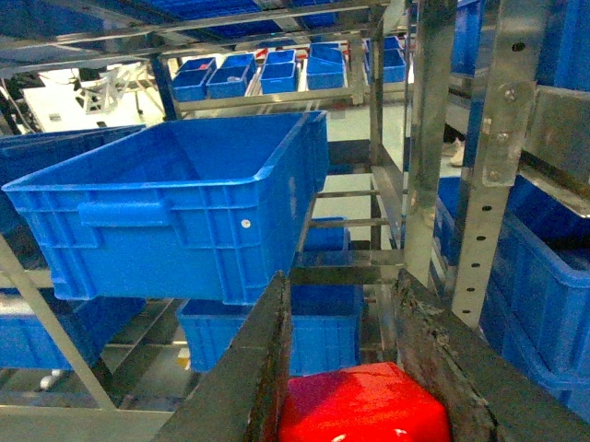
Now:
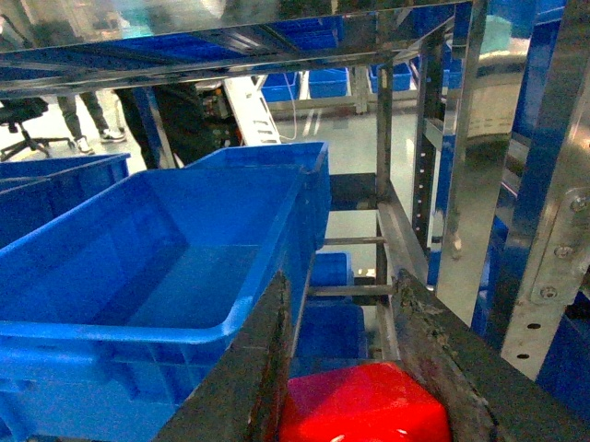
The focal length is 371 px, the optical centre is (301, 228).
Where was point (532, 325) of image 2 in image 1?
[485, 208]
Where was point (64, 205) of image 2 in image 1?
hidden
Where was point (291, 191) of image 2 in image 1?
[296, 126]
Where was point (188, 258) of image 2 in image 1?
hidden
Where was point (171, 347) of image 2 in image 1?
[215, 194]
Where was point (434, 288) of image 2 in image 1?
[407, 170]
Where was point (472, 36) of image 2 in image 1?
out of view
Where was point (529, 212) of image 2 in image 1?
[477, 109]
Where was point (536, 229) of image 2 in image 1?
[481, 120]
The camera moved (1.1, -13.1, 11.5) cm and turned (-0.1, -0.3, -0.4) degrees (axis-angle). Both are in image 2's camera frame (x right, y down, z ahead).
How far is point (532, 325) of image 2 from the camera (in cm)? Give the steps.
Match in image 1: (485, 208)
Lens distortion: small
Without the rotation = (485, 208) rotated by (0.1, 0.3, 0.4) degrees = (488, 209)
Shift in y = 209 - 325 = -116 px
Pixels from centre = 209 - 228 = -19 px
Depth = (focal length * move down - pixels from centre * move ahead) / shift = (371 * (-13.1) - (-19) * 11.5) / (-116) = (-4860.1 - (-218.5)) / (-116) = -4641.6 / (-116) = 40.0 cm
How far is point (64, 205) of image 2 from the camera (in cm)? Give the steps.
Match in image 1: hidden, so can't triangulate
Depth by eye ~ 91.7 cm
